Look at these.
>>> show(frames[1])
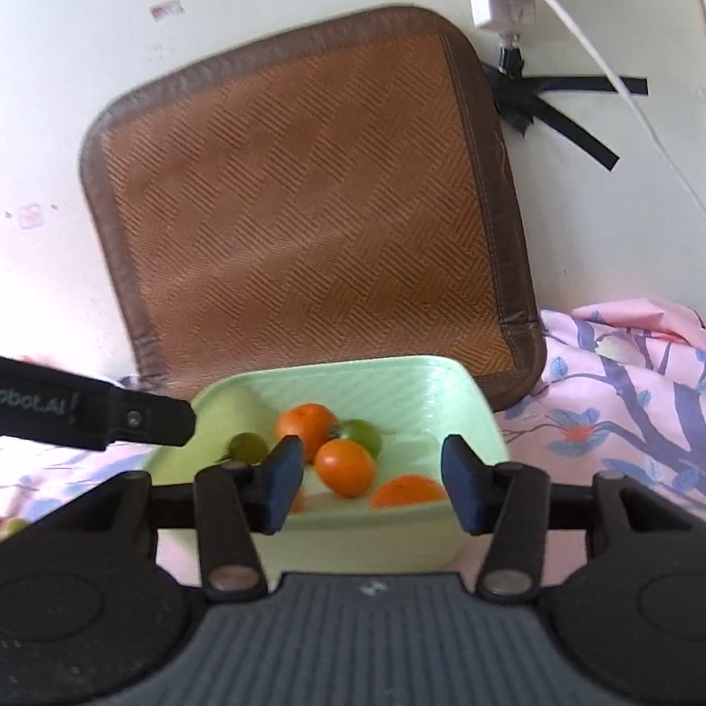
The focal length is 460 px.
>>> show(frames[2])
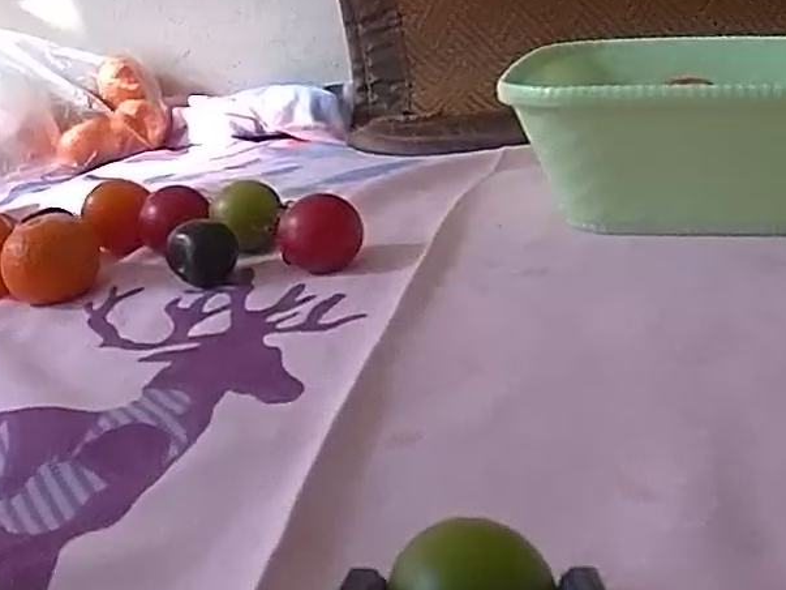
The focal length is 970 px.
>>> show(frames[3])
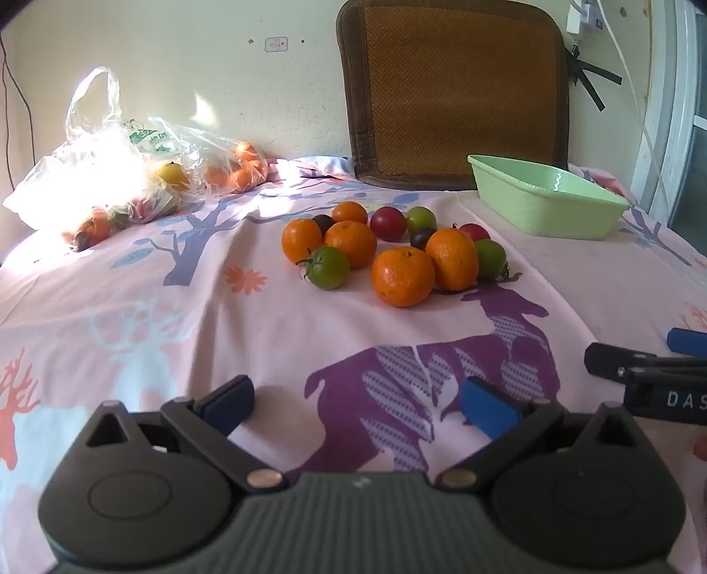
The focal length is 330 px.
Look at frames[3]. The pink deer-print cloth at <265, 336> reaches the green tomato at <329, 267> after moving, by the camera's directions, 3 cm to the right, 4 cm up and 2 cm forward.
